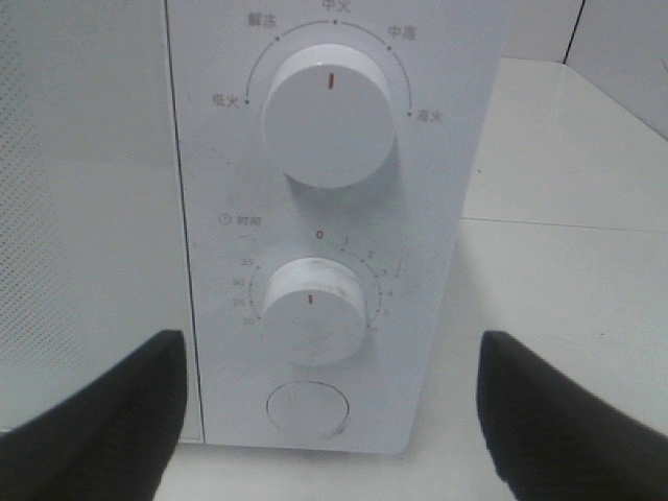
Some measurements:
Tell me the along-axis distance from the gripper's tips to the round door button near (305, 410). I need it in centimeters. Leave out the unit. 8.5
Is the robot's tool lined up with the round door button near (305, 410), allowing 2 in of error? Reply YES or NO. NO.
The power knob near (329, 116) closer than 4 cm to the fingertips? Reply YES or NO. NO.
